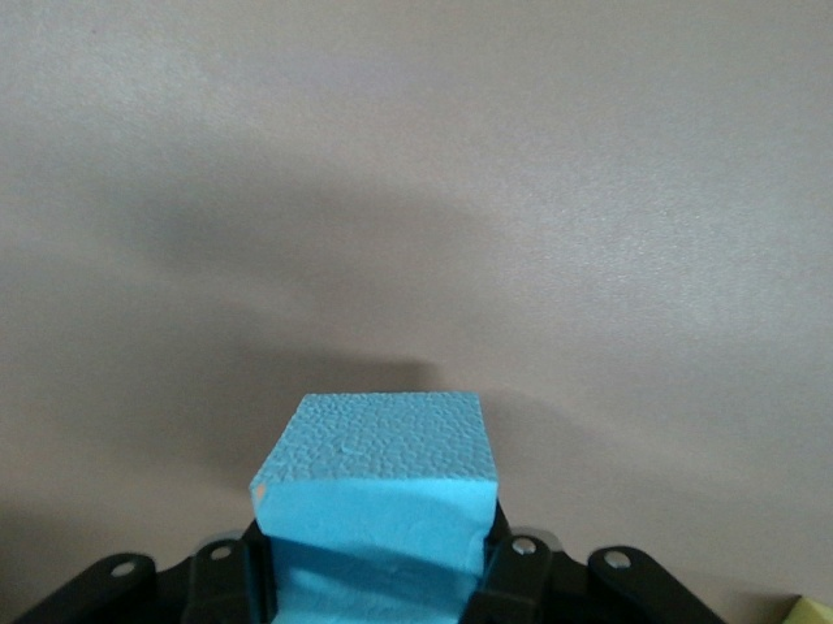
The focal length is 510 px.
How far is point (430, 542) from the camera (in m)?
0.121
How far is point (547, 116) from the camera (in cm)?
18.7
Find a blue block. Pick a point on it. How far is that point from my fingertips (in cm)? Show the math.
Where the fingertips would meet: pixel (386, 497), depth ≈ 16.4 cm
Blue block: pixel (374, 490), depth ≈ 11.9 cm
Forward = object depth − fingertip depth = 11.9 − 16.4 = -4.5 cm
Right of the fingertips ≈ 0.0 cm
Down from the fingertips ≈ -1.8 cm
Total distance = √(forward² + right² + down²) = √((-4.5)² + 0.0² + (-1.8)²) = 4.8 cm
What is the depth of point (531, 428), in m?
0.209
